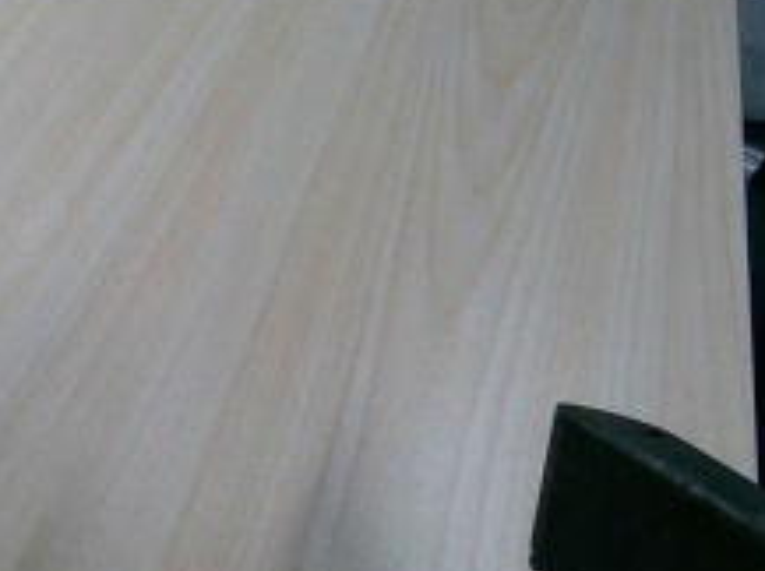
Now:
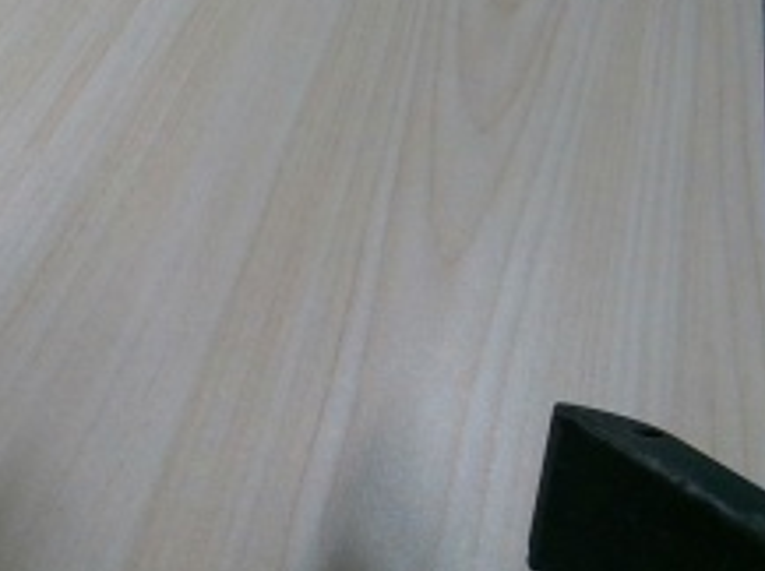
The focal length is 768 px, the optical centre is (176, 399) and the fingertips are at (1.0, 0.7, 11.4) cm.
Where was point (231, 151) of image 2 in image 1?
[250, 213]
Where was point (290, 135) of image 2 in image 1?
[303, 199]
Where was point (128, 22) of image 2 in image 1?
[158, 99]
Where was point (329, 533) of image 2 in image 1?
[338, 555]
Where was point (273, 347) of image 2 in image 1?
[287, 388]
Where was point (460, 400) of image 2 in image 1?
[458, 437]
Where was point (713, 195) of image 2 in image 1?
[695, 253]
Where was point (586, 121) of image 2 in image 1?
[575, 186]
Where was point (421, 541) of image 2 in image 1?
[422, 562]
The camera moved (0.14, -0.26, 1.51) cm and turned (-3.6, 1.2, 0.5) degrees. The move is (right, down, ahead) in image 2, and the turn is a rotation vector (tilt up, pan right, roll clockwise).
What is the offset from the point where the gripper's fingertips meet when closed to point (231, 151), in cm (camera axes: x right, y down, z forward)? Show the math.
Match in image 1: (250, 213)
Lens distortion: small
With the camera's turn undone = (250, 213) rotated by (3.6, -1.2, -0.5) degrees = (233, 161)
Shift in y = 161 - 151 = 10 px
Pixels from centre = 161 - 399 = -238 px
Depth = (focal length * move down - pixels from centre * move ahead) / shift = (768 * (-0.26) - (-238) * 1.51) / 10 = (-199.68 - (-359.38)) / 10 = 159.7 / 10 = 16.0 cm
Right of the camera = (x - centre x) * depth / focal length = (231 - 176) * 16.0 / 768 = 1.1 cm
Down from the camera = (y - centre y) * depth / focal length = (151 - 399) * 16.0 / 768 = -5.2 cm
From the fingertips = (right, down, depth) - fingertips = (1.1, -5.2, 16.0) - (1.0, 0.7, 11.4) = (0.1, -5.9, 4.6) cm
Between the fingers? no
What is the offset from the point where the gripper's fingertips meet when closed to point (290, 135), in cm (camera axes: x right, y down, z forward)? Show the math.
Match in image 1: (303, 199)
Lens distortion: small
With the camera's turn undone = (303, 199) rotated by (3.6, -1.2, -0.5) degrees = (287, 146)
Shift in y = 146 - 135 = 11 px
Pixels from centre = 146 - 399 = -253 px
Depth = (focal length * move down - pixels from centre * move ahead) / shift = (768 * (-0.26) - (-253) * 1.51) / 11 = (-199.68 - (-382.03)) / 11 = 182.35 / 11 = 16.6 cm
Right of the camera = (x - centre x) * depth / focal length = (290 - 176) * 16.6 / 768 = 2.5 cm
Down from the camera = (y - centre y) * depth / focal length = (135 - 399) * 16.6 / 768 = -5.7 cm
From the fingertips = (right, down, depth) - fingertips = (2.5, -5.7, 16.6) - (1.0, 0.7, 11.4) = (1.5, -6.4, 5.2) cm
Between the fingers? no
